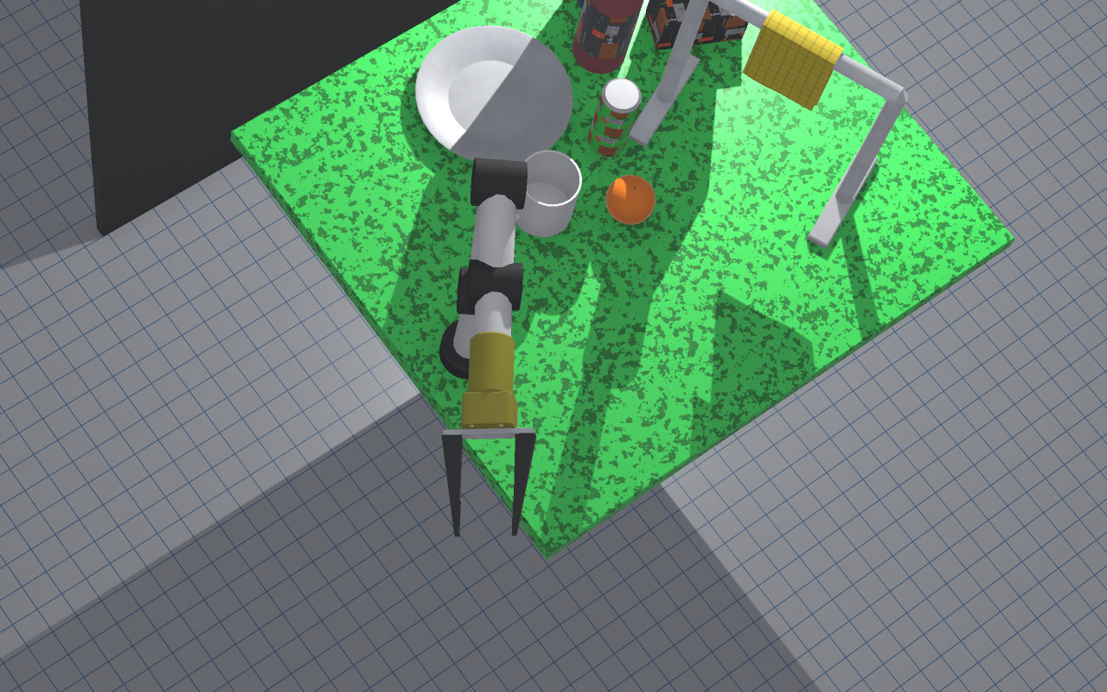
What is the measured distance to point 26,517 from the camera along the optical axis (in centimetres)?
396.3

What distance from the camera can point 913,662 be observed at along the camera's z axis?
407.5 cm

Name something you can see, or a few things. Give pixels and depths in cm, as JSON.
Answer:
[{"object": "plate", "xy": [494, 93], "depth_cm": 333.0}, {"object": "mug", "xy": [549, 193], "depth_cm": 328.1}]

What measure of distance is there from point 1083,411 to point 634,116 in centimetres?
142.0

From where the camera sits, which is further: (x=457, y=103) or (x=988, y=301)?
(x=988, y=301)

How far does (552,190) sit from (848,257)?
0.41 meters

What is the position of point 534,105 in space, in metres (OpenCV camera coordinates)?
(-0.027, -0.328, 3.331)

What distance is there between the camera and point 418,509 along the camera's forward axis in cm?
406.1

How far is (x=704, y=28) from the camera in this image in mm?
3367

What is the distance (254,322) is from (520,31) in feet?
3.29

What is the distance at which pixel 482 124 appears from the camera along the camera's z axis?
3309 millimetres

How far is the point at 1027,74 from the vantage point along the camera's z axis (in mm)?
4566

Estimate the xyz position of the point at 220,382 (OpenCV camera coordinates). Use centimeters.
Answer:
(-56.0, 6.2, 410.1)

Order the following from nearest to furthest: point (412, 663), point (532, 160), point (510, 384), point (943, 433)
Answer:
1. point (510, 384)
2. point (532, 160)
3. point (412, 663)
4. point (943, 433)

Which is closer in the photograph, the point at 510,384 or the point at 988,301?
the point at 510,384

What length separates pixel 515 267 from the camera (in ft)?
9.43

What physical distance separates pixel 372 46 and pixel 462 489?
79.3 cm

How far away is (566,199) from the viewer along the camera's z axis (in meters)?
3.28
